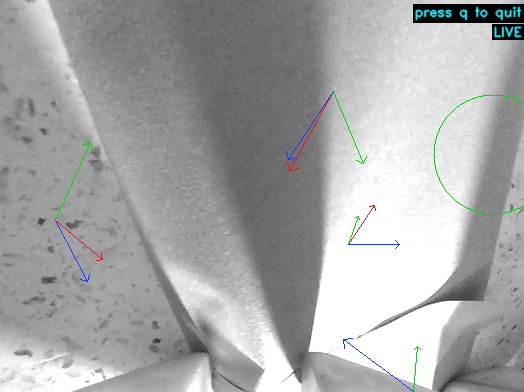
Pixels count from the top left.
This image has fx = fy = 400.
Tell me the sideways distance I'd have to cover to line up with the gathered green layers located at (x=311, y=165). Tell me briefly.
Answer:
1.1 centimetres right, more or less.
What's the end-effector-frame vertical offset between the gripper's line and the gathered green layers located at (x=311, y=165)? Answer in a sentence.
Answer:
Move 4.8 centimetres up.
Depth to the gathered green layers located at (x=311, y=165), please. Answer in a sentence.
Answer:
That's 7.8 centimetres.
